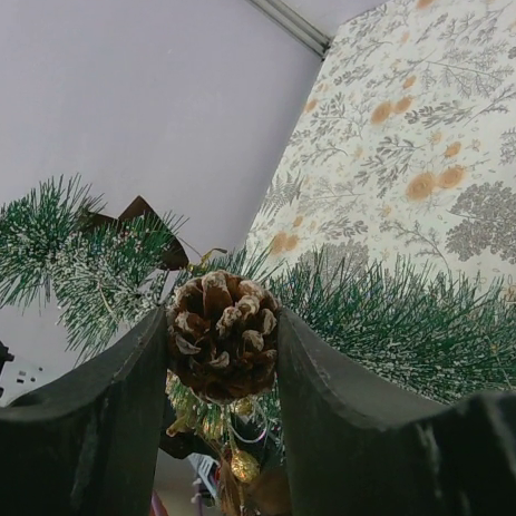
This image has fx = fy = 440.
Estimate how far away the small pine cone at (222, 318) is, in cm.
13.8
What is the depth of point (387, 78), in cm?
68.4
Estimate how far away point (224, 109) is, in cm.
90.3
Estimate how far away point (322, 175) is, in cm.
73.5
